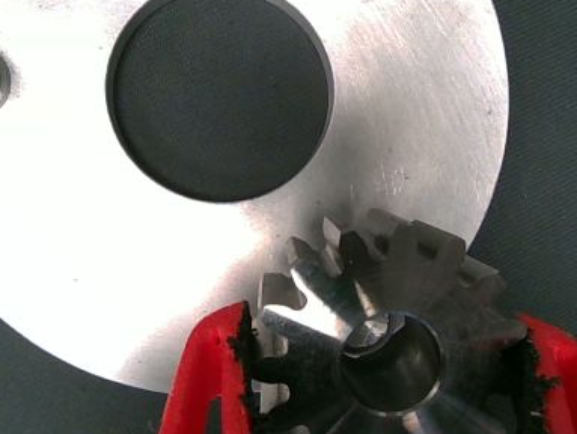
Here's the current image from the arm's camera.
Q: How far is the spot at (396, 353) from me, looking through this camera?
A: Around 3.6 inches
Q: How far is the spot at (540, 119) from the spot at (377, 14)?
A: Around 2.0 inches
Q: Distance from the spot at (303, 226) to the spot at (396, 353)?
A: Around 1.9 inches
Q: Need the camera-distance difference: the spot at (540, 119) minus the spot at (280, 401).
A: Around 2.1 inches
